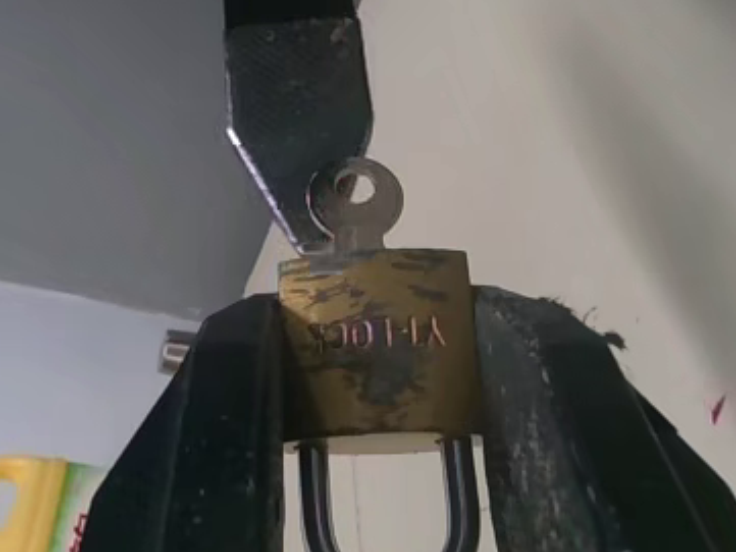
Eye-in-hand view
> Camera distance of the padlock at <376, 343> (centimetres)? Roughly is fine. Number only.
9
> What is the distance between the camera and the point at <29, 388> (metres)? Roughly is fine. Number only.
0.80
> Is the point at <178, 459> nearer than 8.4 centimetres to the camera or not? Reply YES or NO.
YES
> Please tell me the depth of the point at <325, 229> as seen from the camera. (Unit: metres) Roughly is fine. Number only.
0.12
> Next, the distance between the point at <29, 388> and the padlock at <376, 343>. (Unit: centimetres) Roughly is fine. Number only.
79
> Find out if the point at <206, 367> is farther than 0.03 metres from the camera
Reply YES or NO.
YES
